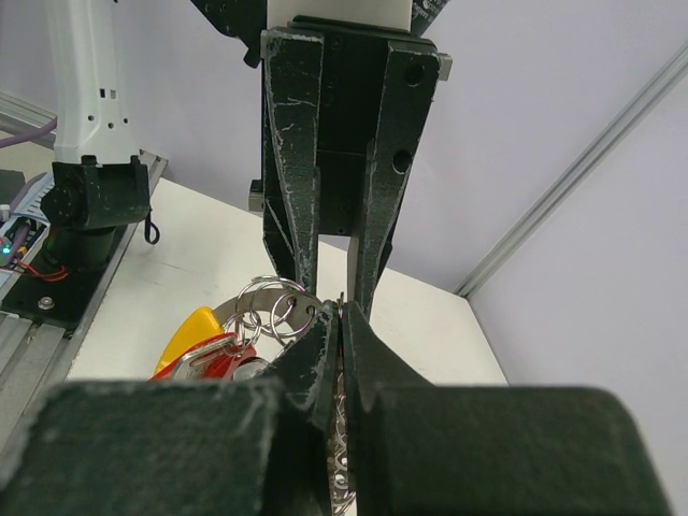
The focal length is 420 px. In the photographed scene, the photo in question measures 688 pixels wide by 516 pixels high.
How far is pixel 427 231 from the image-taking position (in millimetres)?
914

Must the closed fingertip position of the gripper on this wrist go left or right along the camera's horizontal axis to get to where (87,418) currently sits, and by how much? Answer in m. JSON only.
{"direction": "left", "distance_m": 0.019}

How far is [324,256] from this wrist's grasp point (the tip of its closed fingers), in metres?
0.640

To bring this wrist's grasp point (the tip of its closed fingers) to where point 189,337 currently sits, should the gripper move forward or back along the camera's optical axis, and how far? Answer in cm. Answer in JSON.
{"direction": "forward", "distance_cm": 2.2}

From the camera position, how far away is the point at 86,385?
3.5 cm

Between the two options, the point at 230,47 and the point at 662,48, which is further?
the point at 662,48

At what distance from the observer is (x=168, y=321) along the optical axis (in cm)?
49.6

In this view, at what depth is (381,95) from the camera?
0.528 feet

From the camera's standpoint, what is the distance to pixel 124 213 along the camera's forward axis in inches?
17.09

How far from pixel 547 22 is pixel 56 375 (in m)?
0.836

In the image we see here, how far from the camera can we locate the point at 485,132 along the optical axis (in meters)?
0.787

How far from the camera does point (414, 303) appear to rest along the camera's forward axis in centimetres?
83.5

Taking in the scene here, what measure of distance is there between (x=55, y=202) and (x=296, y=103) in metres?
0.370

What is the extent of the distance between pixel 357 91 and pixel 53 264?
445 millimetres

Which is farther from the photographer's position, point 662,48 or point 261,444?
point 662,48

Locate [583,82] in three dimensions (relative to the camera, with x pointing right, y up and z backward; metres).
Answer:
(0.429, 0.323, -0.749)

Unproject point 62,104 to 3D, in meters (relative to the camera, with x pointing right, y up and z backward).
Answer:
(-0.266, 0.147, -0.390)

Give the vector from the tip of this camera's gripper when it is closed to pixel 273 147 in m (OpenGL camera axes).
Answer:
(-0.027, 0.062, -0.016)

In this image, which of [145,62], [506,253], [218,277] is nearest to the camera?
[218,277]

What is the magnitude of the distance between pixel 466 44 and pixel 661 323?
53.5 cm

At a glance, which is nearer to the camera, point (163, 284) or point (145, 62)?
point (163, 284)

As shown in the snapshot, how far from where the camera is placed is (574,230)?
81.9cm

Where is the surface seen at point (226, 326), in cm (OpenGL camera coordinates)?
(-4.8, -2.6, -17.0)

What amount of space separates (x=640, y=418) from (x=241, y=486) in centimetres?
76.3

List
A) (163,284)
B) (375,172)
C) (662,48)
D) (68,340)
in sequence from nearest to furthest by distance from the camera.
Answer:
(375,172) → (68,340) → (163,284) → (662,48)

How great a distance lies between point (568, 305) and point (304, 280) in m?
0.754

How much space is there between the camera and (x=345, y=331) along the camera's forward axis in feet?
0.374
